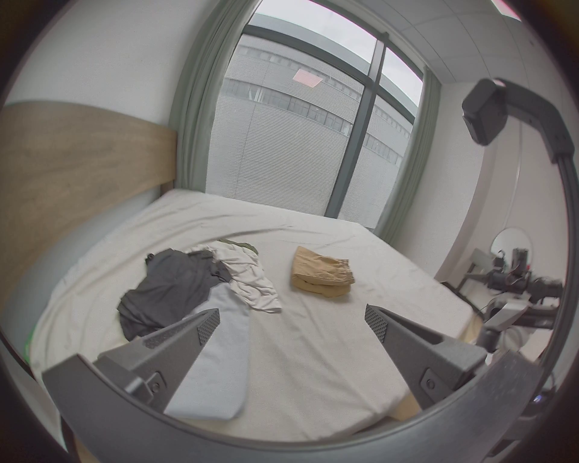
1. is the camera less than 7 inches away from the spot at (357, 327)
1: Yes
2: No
2
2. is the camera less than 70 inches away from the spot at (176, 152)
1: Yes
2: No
1
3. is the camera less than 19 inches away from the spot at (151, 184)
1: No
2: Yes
1
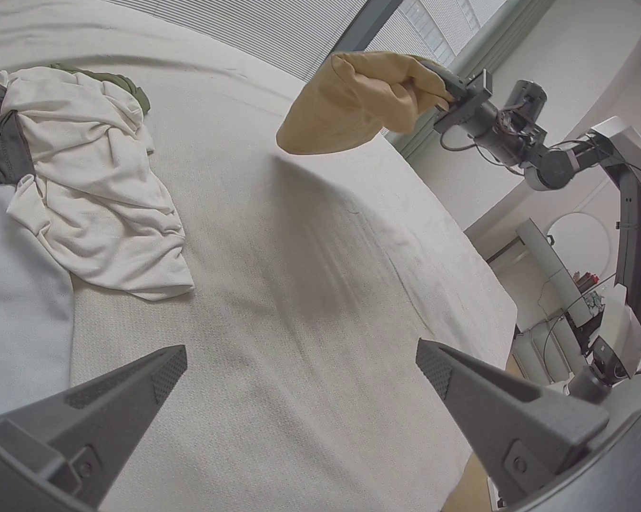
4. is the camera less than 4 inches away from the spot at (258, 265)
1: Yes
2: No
2
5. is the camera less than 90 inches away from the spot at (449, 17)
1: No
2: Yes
2
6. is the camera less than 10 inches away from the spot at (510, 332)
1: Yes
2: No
2
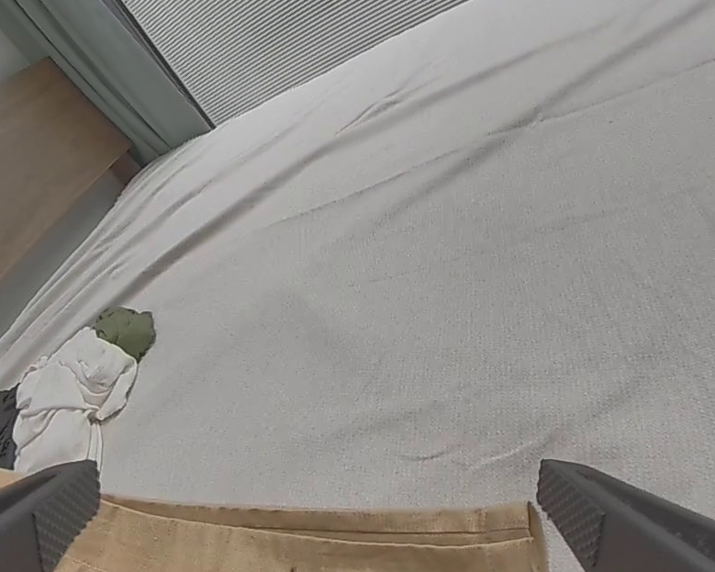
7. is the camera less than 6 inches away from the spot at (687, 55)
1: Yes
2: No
2
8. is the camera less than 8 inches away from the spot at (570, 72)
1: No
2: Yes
1
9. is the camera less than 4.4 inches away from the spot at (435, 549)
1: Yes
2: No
2
